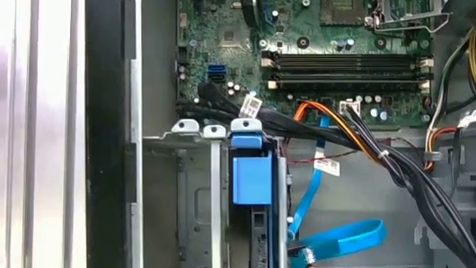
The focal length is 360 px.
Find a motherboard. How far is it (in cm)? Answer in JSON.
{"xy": [290, 22], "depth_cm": 34.3}
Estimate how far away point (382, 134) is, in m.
0.352
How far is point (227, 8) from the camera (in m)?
0.341
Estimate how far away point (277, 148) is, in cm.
21.4
